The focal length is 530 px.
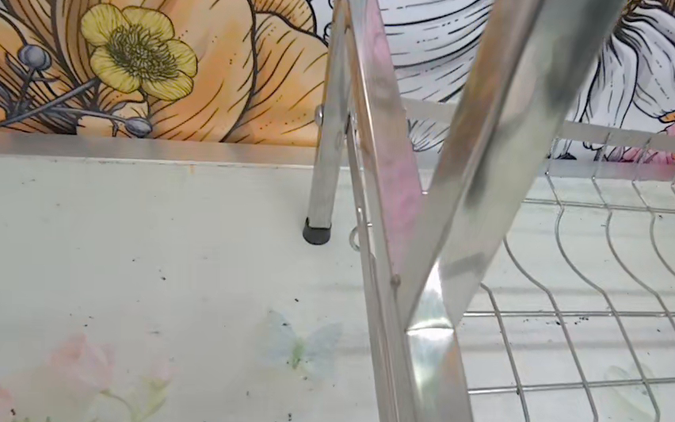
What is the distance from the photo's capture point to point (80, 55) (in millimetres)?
347

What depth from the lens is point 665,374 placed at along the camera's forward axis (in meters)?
0.291

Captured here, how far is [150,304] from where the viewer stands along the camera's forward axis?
0.281 metres

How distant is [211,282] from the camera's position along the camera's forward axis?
0.294m

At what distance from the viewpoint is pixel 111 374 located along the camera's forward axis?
0.255m

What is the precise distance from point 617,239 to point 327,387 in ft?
0.804

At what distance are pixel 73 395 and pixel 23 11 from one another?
19.8 centimetres

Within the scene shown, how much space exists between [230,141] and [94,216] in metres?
0.114

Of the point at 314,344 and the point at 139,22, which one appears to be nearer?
the point at 314,344

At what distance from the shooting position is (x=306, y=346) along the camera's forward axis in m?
0.275

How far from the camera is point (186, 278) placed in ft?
0.966

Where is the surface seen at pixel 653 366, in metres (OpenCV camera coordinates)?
(0.193, 0.088, 0.293)

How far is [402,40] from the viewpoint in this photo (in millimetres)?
360

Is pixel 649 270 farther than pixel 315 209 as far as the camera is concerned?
Yes

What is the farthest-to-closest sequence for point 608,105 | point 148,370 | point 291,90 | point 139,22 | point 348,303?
1. point 608,105
2. point 291,90
3. point 139,22
4. point 348,303
5. point 148,370

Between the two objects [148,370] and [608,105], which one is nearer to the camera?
[148,370]

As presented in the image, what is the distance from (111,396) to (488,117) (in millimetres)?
225

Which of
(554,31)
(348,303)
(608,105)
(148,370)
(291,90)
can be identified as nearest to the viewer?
(554,31)

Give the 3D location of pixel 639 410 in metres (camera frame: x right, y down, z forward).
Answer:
(0.171, 0.105, 0.272)

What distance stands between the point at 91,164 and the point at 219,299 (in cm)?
11.5

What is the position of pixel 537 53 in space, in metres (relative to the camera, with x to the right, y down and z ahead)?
(0.027, -0.019, 0.068)

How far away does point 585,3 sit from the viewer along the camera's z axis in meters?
0.063

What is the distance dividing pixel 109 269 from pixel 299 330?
0.322ft
